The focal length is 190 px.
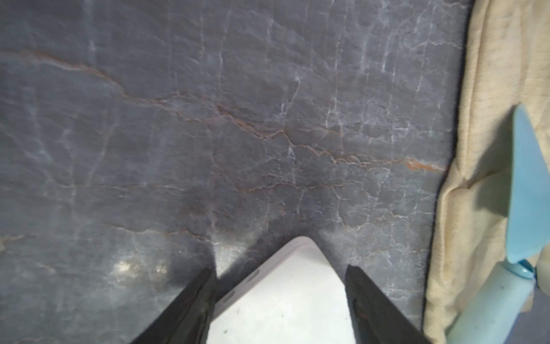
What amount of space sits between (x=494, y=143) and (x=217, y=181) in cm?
16.5

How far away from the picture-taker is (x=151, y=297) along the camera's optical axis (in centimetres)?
9.1

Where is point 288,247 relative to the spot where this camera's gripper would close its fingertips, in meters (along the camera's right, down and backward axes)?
(0.006, -0.013, -0.006)

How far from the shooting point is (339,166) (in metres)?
0.104

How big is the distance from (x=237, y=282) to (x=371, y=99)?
114 millimetres

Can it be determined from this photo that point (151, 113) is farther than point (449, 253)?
No

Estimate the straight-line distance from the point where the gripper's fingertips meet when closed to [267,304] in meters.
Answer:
0.014

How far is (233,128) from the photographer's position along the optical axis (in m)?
0.086

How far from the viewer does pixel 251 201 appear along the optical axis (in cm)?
9.5

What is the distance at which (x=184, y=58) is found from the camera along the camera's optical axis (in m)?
0.076

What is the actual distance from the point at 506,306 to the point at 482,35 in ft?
0.528

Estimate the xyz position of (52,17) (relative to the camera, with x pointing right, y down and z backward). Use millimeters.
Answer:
(-75, -47, -64)

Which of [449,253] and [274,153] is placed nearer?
[274,153]

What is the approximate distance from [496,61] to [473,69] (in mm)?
11

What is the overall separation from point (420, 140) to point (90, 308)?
0.186m

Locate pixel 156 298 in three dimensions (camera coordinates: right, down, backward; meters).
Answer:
(-0.058, 0.057, -0.091)

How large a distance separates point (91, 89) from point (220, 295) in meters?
0.101

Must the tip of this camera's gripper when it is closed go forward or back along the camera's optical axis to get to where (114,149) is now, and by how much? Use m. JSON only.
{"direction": "back", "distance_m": 0.020}

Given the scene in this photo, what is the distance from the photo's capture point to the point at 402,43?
10.0 centimetres

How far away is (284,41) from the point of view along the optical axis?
8.5 cm

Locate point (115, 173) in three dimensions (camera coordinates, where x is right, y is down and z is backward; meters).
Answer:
(-0.065, 0.001, -0.077)

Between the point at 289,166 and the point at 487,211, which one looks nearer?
the point at 289,166

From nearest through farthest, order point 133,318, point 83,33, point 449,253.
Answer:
point 83,33 → point 133,318 → point 449,253

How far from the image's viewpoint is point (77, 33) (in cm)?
6.6

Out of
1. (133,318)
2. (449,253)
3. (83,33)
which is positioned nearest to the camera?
(83,33)

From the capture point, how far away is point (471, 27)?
0.345ft

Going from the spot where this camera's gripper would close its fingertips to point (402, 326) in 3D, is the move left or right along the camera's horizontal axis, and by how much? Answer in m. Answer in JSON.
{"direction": "right", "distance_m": 0.037}
